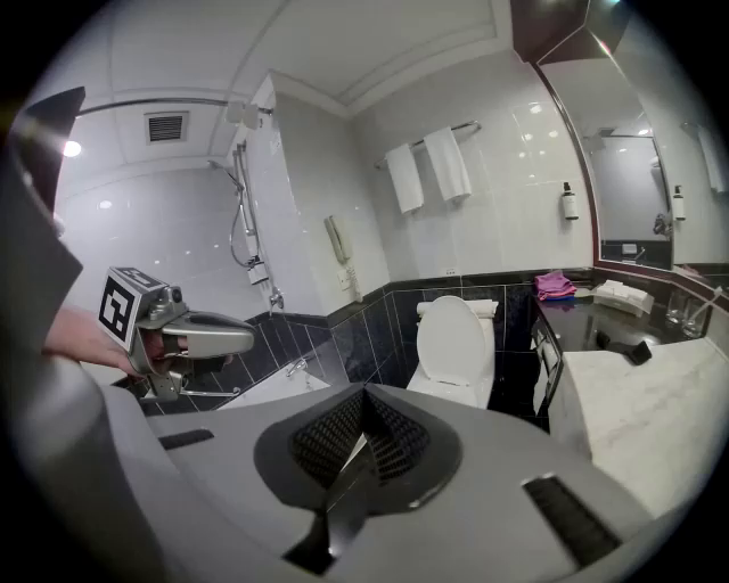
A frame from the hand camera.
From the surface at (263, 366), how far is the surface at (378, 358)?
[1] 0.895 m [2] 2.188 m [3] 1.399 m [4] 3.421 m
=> [1]
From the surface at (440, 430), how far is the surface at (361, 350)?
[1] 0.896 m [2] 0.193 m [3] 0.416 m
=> [1]
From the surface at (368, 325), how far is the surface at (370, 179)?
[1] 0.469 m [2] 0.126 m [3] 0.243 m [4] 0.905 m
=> [4]
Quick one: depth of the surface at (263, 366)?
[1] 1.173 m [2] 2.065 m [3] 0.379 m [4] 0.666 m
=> [1]
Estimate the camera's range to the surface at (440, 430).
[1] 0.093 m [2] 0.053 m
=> [2]
